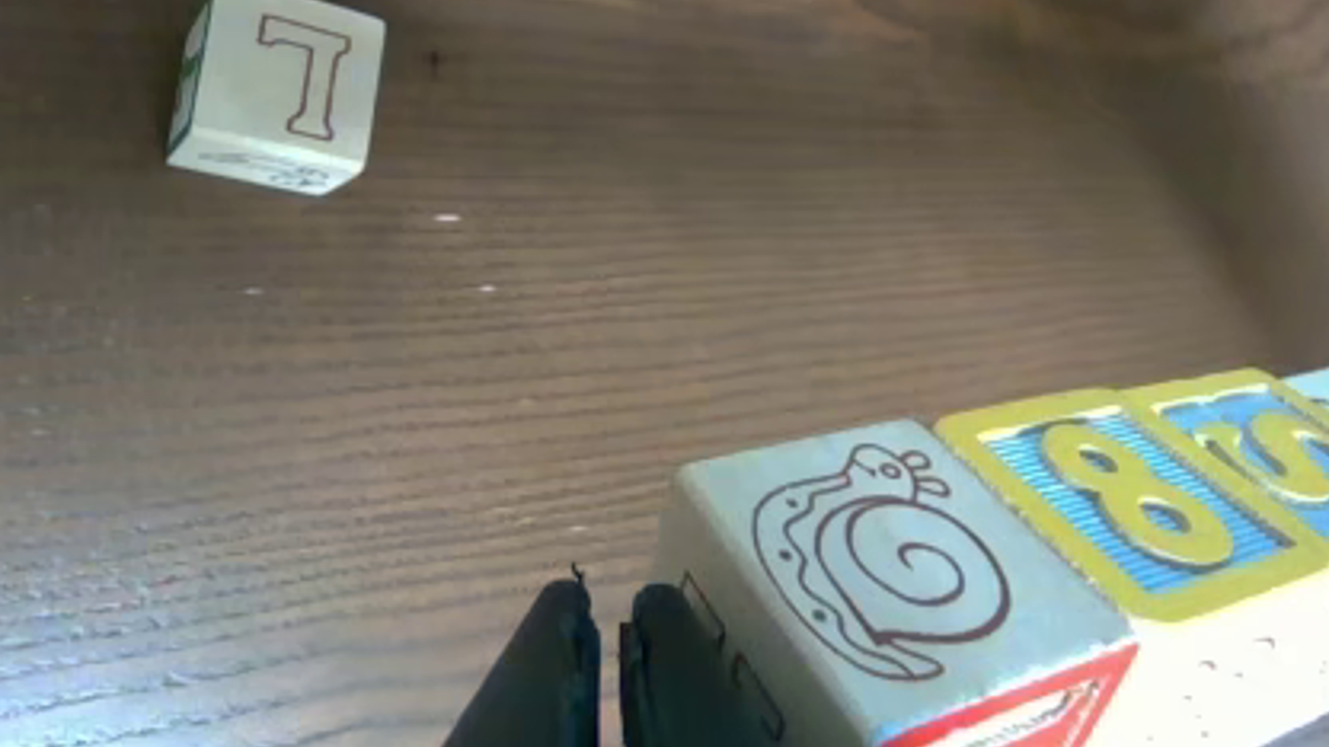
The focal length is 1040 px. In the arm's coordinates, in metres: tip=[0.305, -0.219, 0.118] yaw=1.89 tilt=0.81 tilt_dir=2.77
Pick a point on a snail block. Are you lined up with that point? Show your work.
Snail block: at (921, 649)
Spot straight below the gripper: (604, 637)
Error right in the picture ≈ 0.010 m
Error up in the picture ≈ 0.003 m
Picture right, in the arm's axes = (cos(yaw), sin(yaw)) = (cos(1.89), sin(1.89)) = (-0.314, 0.949)
Picture up, in the arm's axes = (-sin(yaw), cos(yaw)) = (-0.949, -0.314)
Move = error right × picture right + error up × picture up = 0.010 × (-0.314, 0.949) + 0.003 × (-0.949, -0.314) = (-0.006, 0.009) m
Target = tip + move = (0.305, -0.219) + (-0.006, 0.009) = (0.299, -0.210) m
Distance to move = √((-0.006)² + 0.009²) = 0.011 m
Lined up (within 0.02 m)? 0.011 < 0.02, so yes
